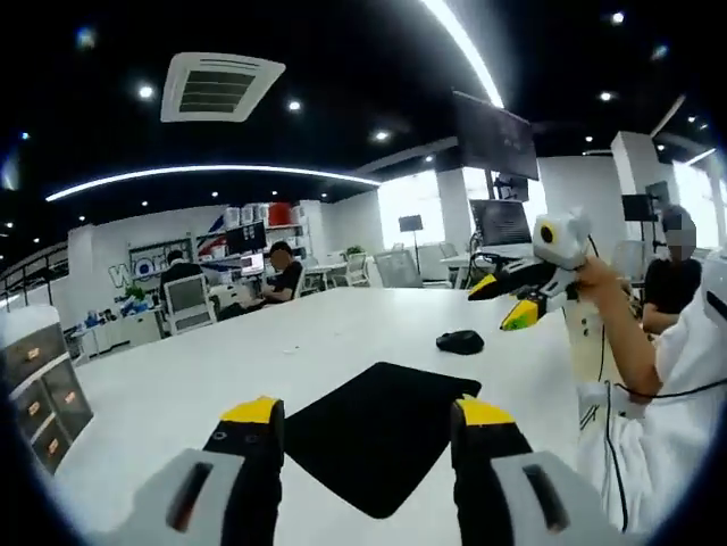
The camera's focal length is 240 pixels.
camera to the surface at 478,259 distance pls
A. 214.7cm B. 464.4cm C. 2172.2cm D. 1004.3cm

A. 214.7cm

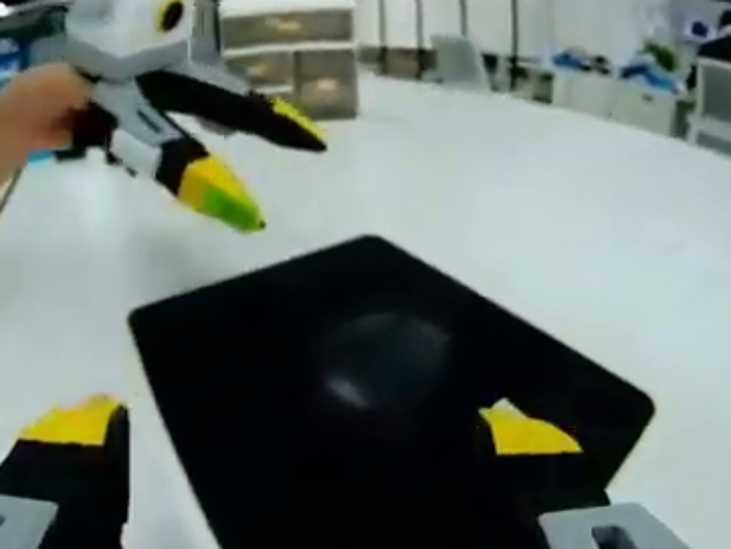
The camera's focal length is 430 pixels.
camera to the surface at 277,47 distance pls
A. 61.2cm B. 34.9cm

A. 61.2cm

